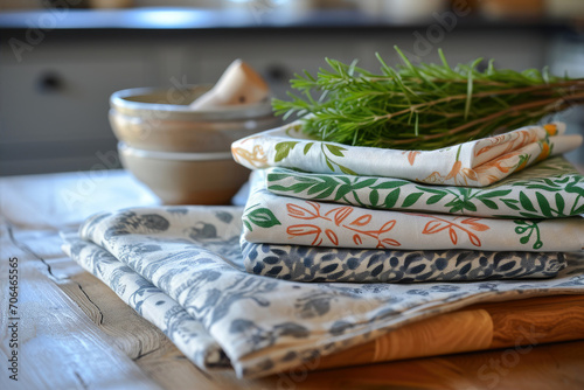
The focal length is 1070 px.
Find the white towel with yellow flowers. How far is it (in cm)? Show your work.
Position in the image: (407, 164)
Edge pixels: (235, 157), (578, 146)
Apparent size = sqrt((578 - 235)^2 + (157 - 146)^2) = 343 px
Real size ≈ 23.3 cm
Depth = focal length * real size / apparent size = 1070 * 23.3 / 343 = 72.7 cm
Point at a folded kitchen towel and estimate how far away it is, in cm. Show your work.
Position in the image: (394, 265)
Edge pixels: (244, 260), (564, 265)
Apparent size = sqrt((564 - 244)^2 + (265 - 260)^2) = 320 px
Real size ≈ 20.9 cm
Depth = focal length * real size / apparent size = 1070 * 20.9 / 320 = 69.9 cm
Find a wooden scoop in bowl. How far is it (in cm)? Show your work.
Position in the image: (234, 89)
Edge pixels: (189, 106), (262, 78)
Apparent size = sqrt((262 - 189)^2 + (106 - 78)^2) = 78 px
Real size ≈ 7.0 cm
Depth = focal length * real size / apparent size = 1070 * 7.0 / 78 = 96.0 cm
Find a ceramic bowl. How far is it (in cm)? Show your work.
Position in the image: (182, 122)
Edge pixels: (110, 117), (277, 125)
Apparent size = sqrt((277 - 110)^2 + (125 - 117)^2) = 167 px
Real size ≈ 14.4 cm
Depth = focal length * real size / apparent size = 1070 * 14.4 / 167 = 92.3 cm
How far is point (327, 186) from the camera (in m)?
0.71
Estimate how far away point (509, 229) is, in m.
0.70
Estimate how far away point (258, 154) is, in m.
0.76
